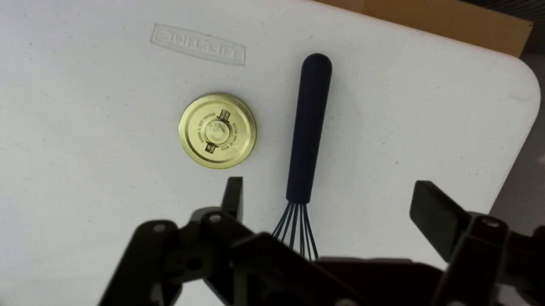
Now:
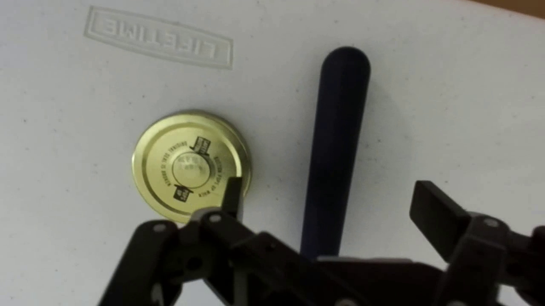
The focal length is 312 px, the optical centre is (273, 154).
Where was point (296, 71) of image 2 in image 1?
[286, 68]
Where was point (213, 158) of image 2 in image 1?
[231, 124]
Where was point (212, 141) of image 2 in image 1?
[231, 112]
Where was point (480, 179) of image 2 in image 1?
[406, 142]
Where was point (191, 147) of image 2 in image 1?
[218, 116]
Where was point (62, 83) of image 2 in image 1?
[133, 73]
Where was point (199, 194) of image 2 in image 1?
[222, 148]
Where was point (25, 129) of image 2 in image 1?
[107, 103]
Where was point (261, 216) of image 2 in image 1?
[262, 164]
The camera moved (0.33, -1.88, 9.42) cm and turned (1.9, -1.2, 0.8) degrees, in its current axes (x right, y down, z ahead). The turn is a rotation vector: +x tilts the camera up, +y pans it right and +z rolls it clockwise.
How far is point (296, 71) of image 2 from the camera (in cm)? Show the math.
Match in image 1: (286, 68)
Lens distortion: small
With the camera's turn undone = (286, 68) rotated by (-1.9, 1.2, -0.8) degrees = (291, 79)
Shift in y = 79 − 71 = 8 px, too small to triangulate
Estimated depth ≈ 16.9 cm
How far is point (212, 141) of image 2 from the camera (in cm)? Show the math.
Match in image 1: (231, 112)
Lens distortion: small
With the camera's turn undone = (231, 112) rotated by (-1.9, 1.2, -0.8) degrees = (237, 123)
Shift in x = 237 − 212 = 25 px
Pixels from centre = 237 − 273 = -36 px
Depth = (focal length × move right − pixels from centre × move ahead) ÷ shift = (312 × 0.33 − (-36) × 9.42) ÷ 25 = (102.96 − (-339.12)) ÷ 25 = 442.08 ÷ 25 = 17.7 cm
